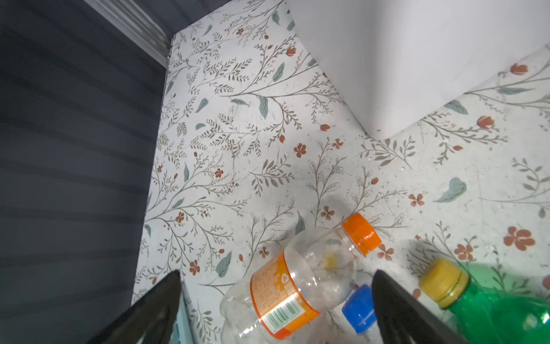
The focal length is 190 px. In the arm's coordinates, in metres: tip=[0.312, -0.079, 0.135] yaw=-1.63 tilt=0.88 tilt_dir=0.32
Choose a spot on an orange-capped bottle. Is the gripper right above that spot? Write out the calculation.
Orange-capped bottle: at (304, 282)
Spot straight below the gripper: (309, 267)
Offset right in the picture ≈ -0.004 m
Offset up in the picture ≈ -0.009 m
Picture right, in the arm's axes = (cos(yaw), sin(yaw)) = (cos(-1.63), sin(-1.63)) = (-0.059, -0.998)
Picture up, in the arm's axes = (-sin(yaw), cos(yaw)) = (0.998, -0.059)
Move = offset right * picture right + offset up * picture up = -0.004 * (-0.059, -0.998) + (-0.009) * (0.998, -0.059) = (-0.009, 0.005) m
New position = tip + move = (0.312, -0.079) + (-0.009, 0.005) = (0.303, -0.074) m
Length of the move = sqrt((-0.009)^2 + 0.005^2) = 0.010 m
Lined up (within 0.02 m)? 0.010 < 0.02, so yes
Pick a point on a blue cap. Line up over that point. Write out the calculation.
Blue cap: at (358, 310)
Spot straight below the gripper: (309, 267)
Offset right in the picture ≈ 0.032 m
Offset up in the picture ≈ -0.027 m
Picture right, in the arm's axes = (cos(yaw), sin(yaw)) = (cos(-1.63), sin(-1.63)) = (-0.059, -0.998)
Picture up, in the arm's axes = (-sin(yaw), cos(yaw)) = (0.998, -0.059)
Move = offset right * picture right + offset up * picture up = 0.032 * (-0.059, -0.998) + (-0.027) * (0.998, -0.059) = (-0.029, -0.030) m
New position = tip + move = (0.312, -0.079) + (-0.029, -0.030) = (0.283, -0.109) m
Length of the move = sqrt((-0.029)^2 + (-0.030)^2) = 0.042 m
Already lined up (within 0.02 m)? 0.042 >= 0.02, so no
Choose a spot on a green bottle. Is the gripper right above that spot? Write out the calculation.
Green bottle: at (499, 317)
Spot straight below the gripper: (309, 267)
Offset right in the picture ≈ 0.119 m
Offset up in the picture ≈ -0.027 m
Picture right, in the arm's axes = (cos(yaw), sin(yaw)) = (cos(-1.63), sin(-1.63)) = (-0.059, -0.998)
Picture up, in the arm's axes = (-sin(yaw), cos(yaw)) = (0.998, -0.059)
Move = offset right * picture right + offset up * picture up = 0.119 * (-0.059, -0.998) + (-0.027) * (0.998, -0.059) = (-0.034, -0.117) m
New position = tip + move = (0.312, -0.079) + (-0.034, -0.117) = (0.278, -0.196) m
Length of the move = sqrt((-0.034)^2 + (-0.117)^2) = 0.122 m
Lined up (within 0.02 m)? 0.122 >= 0.02, so no
